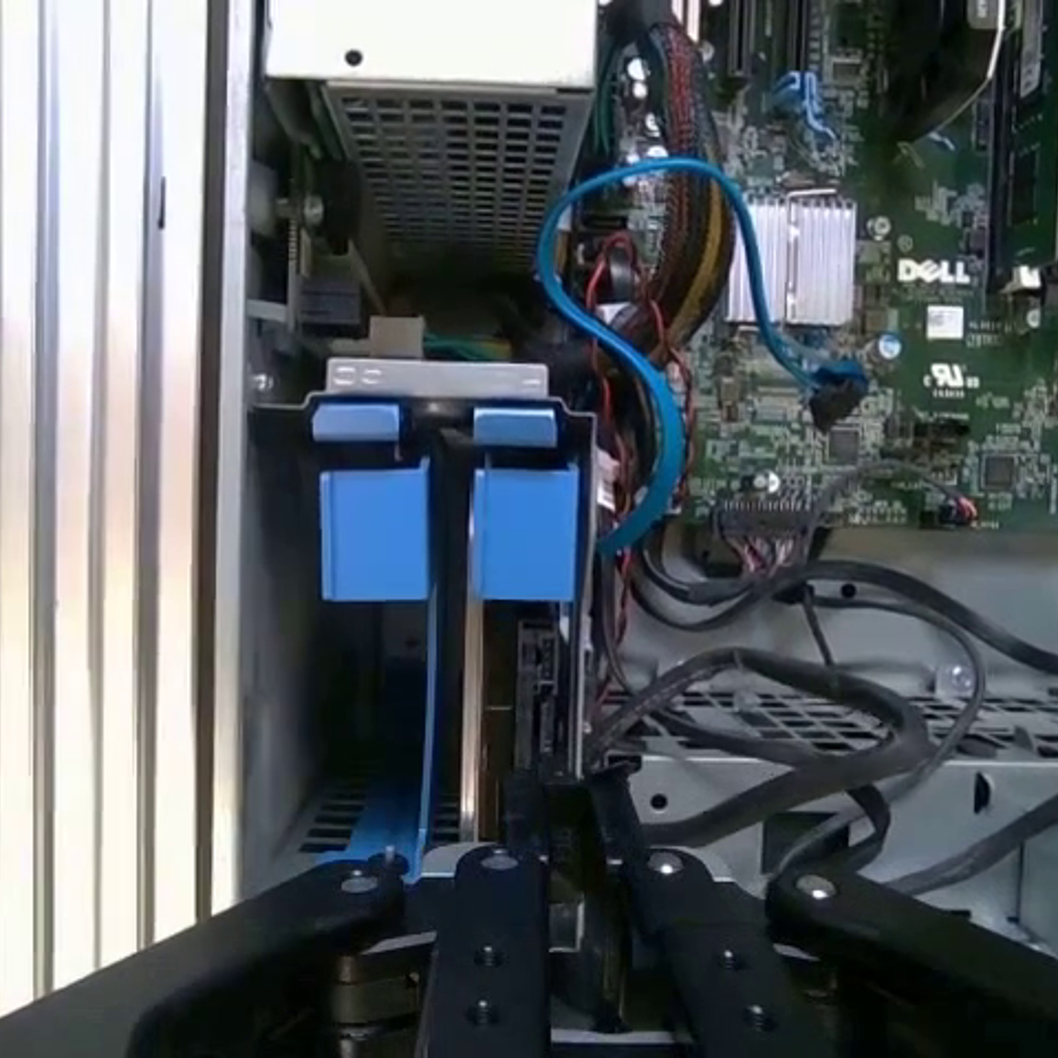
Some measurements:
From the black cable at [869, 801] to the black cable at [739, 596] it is 9.2cm.
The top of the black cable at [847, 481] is 4.5cm above the table.
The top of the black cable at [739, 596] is 4.4cm above the table.
